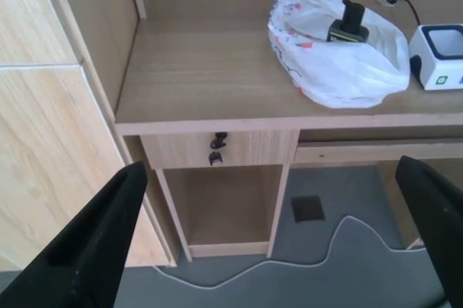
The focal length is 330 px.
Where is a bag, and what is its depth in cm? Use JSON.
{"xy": [346, 73], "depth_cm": 53.0}
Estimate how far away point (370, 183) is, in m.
1.319
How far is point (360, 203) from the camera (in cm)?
126.4
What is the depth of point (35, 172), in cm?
62.8
